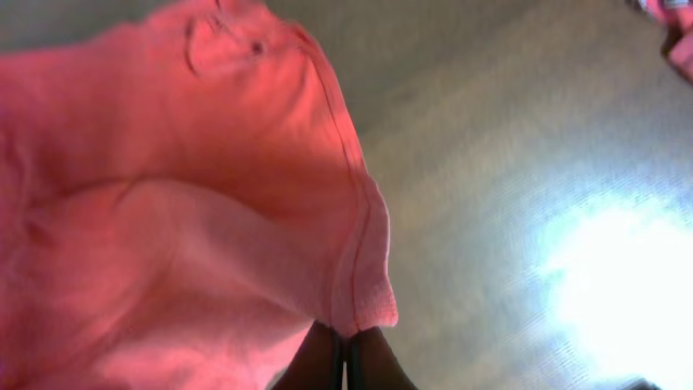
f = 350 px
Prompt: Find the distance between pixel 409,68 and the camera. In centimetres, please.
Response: roughly 30.9 centimetres

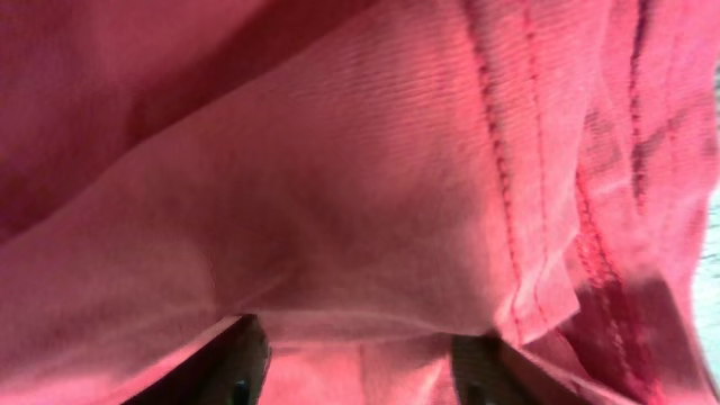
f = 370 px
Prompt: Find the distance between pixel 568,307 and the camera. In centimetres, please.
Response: roughly 8.7 centimetres

